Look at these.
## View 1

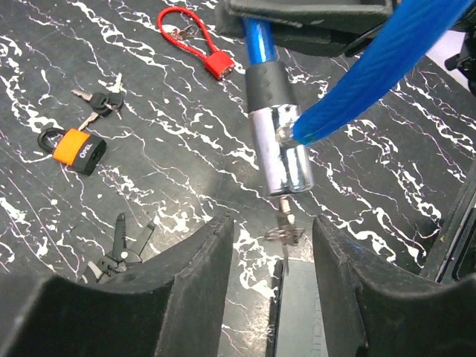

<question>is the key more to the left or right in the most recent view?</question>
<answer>left</answer>
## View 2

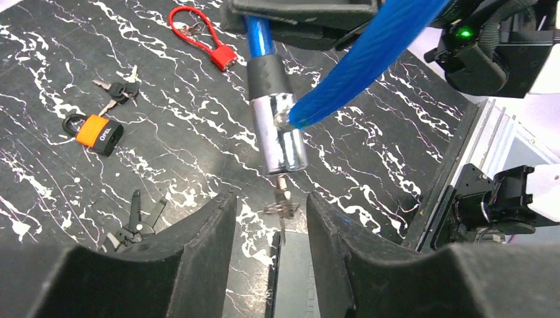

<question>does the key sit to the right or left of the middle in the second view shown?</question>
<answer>left</answer>
